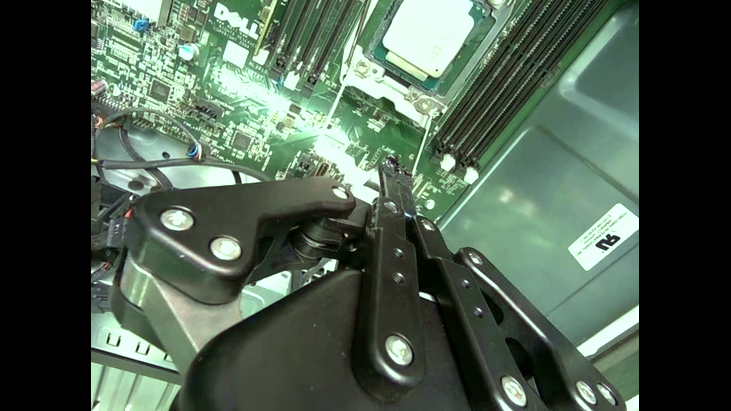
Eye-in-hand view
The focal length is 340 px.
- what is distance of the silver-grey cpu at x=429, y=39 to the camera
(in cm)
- 19.6cm.
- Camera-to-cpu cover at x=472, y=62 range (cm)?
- 21.1cm.
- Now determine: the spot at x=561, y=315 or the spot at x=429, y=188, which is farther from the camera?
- The spot at x=429, y=188.
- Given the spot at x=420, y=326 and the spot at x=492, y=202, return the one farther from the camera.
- The spot at x=492, y=202.
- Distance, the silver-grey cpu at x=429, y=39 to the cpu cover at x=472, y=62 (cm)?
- 3.4cm.
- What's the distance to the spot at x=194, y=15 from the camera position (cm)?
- 19.4cm.
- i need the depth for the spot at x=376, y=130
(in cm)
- 23.5cm.
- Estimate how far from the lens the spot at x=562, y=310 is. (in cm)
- 14.9cm.
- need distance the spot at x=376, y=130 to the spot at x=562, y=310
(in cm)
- 15.3cm.
